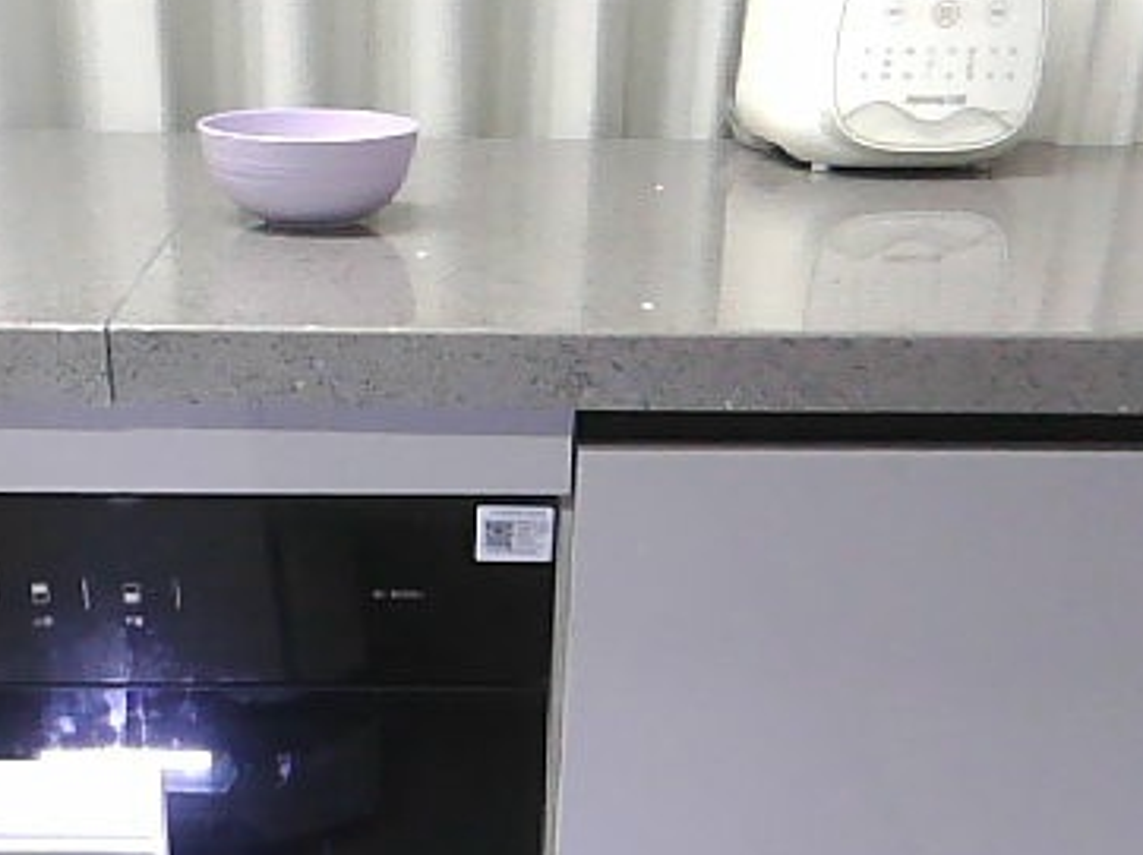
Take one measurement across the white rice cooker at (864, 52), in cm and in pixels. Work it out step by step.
Physical size ≈ 22.7 cm
Edges: (740, 52), (1046, 52)
Size in the image = 1046 - 740 = 306 px
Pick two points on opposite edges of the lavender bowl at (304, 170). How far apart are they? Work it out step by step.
Physical size ≈ 11.8 cm
Edges: (209, 170), (408, 170)
Size in the image = 408 - 209 = 199 px
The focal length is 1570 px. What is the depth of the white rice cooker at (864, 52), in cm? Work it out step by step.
Distance from the camera = focal length × physical size / size in the image = 1570 × 22.7 / 306 = 116.5 cm
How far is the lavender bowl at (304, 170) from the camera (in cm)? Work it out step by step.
Distance from the camera = focal length × physical size / size in the image = 1570 × 11.8 / 199 = 93.1 cm
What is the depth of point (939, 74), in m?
1.105
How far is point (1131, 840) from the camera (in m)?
0.885
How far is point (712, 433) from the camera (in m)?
0.783
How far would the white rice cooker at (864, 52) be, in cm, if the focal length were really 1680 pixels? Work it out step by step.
Distance from the camera = focal length × physical size / size in the image = 1680 × 22.7 / 306 = 124.6 cm
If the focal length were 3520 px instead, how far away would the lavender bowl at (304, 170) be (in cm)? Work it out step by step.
Distance from the camera = focal length × physical size / size in the image = 3520 × 11.8 / 199 = 208.7 cm
